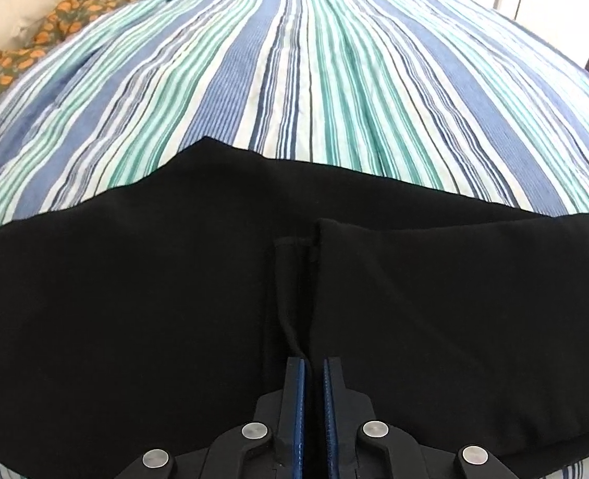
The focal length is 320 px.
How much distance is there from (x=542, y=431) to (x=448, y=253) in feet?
0.35

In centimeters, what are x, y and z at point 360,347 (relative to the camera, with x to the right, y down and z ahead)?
(2.8, 4.5, 12.8)

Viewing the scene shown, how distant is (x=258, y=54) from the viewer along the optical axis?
0.40m

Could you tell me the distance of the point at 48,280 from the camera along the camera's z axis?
156 millimetres

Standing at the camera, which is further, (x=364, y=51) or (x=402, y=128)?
(x=364, y=51)

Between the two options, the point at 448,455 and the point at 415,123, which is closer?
the point at 448,455

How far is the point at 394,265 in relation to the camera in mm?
154

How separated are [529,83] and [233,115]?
490mm

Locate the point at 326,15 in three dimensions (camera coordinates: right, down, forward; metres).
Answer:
(0.058, -0.480, 0.559)

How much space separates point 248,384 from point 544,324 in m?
0.16

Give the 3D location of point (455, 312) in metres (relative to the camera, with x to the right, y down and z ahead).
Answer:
(0.078, 0.033, 0.138)

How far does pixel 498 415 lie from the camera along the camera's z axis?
0.348 feet

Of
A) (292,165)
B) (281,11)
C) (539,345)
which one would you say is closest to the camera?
(539,345)

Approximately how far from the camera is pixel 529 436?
0.10 metres

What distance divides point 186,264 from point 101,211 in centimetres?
8.2

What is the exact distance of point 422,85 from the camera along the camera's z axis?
1.158 ft

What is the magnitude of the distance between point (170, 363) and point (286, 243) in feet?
0.27

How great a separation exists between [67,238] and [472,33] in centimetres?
83.3

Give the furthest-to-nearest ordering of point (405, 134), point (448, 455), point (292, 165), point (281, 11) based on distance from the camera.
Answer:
point (281, 11) > point (405, 134) > point (292, 165) > point (448, 455)

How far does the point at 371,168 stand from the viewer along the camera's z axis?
9.98 inches

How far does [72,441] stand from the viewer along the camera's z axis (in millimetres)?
103

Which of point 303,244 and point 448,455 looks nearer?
point 448,455

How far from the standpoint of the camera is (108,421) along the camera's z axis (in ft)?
0.37
